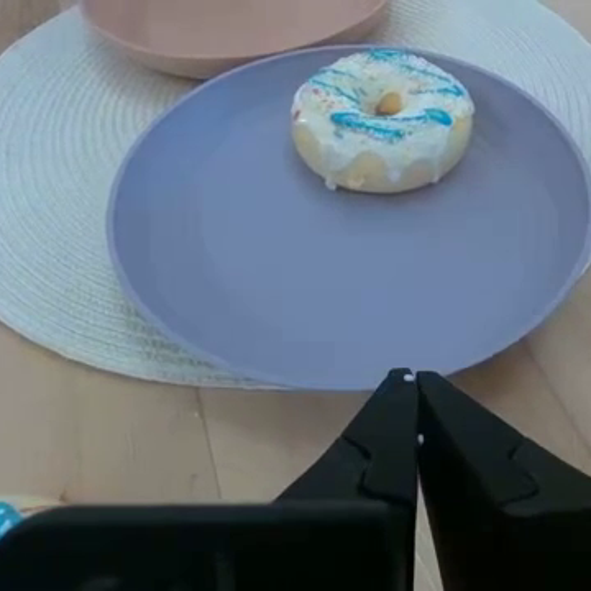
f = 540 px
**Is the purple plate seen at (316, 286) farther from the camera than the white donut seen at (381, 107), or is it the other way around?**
the white donut

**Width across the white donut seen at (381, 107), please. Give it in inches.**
3.1 inches

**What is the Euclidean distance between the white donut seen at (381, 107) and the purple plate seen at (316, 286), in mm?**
96 millimeters

